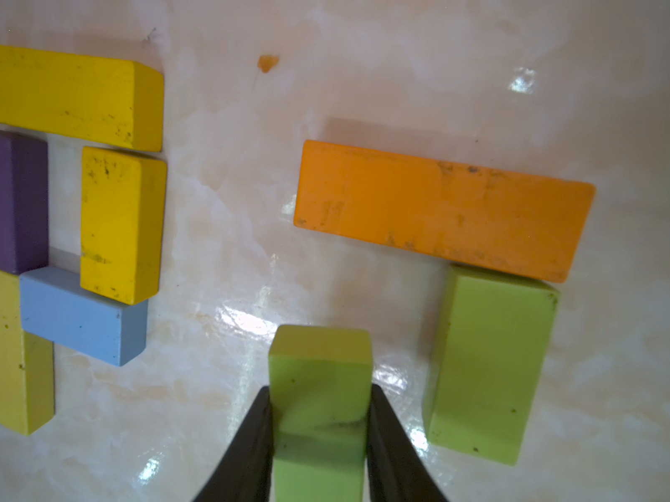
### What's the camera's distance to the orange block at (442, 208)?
approx. 93 millimeters

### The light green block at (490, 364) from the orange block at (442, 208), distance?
approx. 52 millimeters

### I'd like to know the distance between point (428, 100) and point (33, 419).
approx. 251 millimeters

